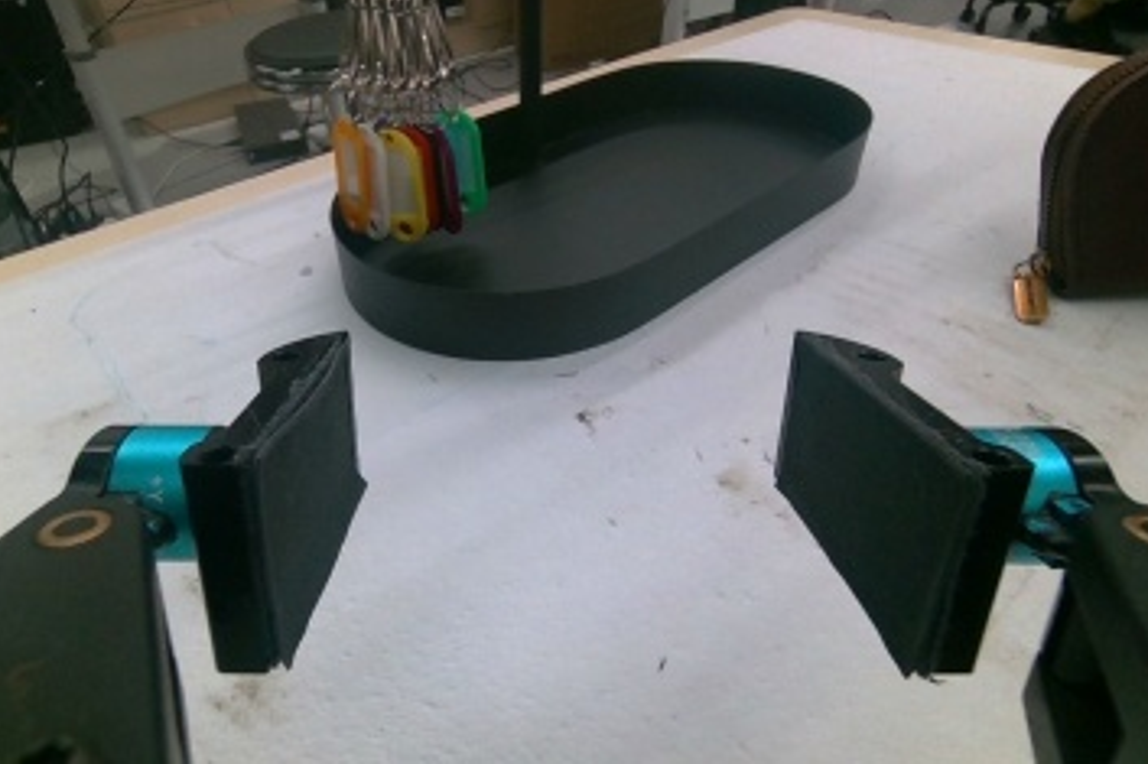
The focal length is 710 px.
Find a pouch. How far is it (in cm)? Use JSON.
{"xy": [1126, 180], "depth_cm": 25.1}
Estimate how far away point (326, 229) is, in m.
0.35
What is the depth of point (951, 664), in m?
0.08
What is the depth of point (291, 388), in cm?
8.9
